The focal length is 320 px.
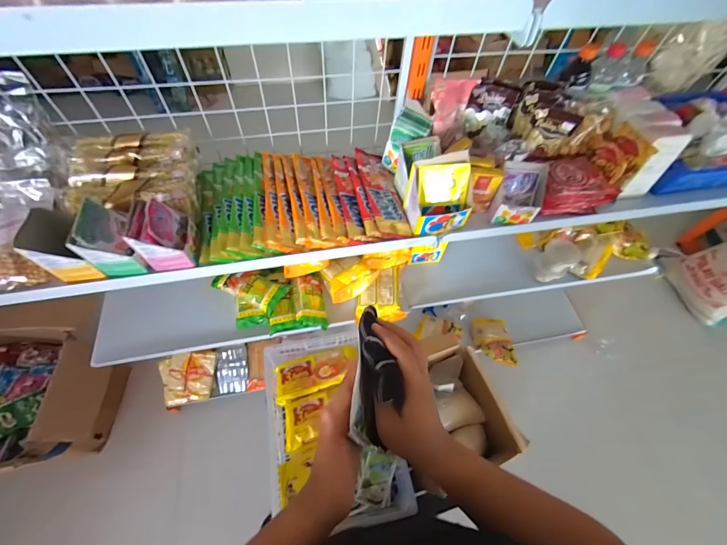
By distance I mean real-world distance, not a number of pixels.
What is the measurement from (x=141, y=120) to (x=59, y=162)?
16.6 centimetres

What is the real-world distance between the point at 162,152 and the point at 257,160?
178mm

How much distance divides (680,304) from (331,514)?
6.604 feet

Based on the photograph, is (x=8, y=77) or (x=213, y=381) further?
(x=213, y=381)

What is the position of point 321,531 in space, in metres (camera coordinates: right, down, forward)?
(-0.036, 0.220, 0.275)

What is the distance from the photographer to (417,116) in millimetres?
689

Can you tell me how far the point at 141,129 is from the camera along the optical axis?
0.66m

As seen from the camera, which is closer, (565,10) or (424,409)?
(424,409)

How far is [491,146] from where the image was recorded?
752mm

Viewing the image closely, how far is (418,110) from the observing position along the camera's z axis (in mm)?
701

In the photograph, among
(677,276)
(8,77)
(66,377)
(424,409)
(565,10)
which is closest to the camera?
(424,409)

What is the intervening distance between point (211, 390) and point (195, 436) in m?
0.26

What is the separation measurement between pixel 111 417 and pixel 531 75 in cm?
175.5

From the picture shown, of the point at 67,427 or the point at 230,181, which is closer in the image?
the point at 230,181

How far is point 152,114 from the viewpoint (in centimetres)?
64.3

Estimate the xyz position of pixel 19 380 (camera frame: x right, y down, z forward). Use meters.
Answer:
(-1.162, 0.365, 1.093)

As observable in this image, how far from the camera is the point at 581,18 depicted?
0.66 metres

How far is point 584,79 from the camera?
0.71 metres

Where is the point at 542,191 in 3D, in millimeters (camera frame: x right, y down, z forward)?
(361, -163, 651)

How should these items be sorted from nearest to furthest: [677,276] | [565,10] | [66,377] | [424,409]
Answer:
[424,409] < [565,10] < [66,377] < [677,276]

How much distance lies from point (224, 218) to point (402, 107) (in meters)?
0.45

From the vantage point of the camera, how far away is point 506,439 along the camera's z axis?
2.422ft

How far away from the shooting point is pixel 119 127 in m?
0.66
